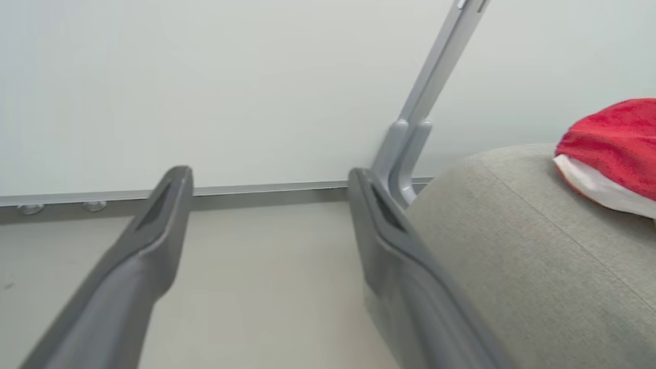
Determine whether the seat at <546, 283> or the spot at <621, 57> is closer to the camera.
The seat at <546, 283>.
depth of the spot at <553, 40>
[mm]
832 millimeters.
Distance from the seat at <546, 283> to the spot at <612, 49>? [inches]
29.9 inches.
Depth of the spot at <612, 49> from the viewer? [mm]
947 millimeters.
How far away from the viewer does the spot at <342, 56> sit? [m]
0.619 meters.
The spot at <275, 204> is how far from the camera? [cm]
79.8 centimeters.
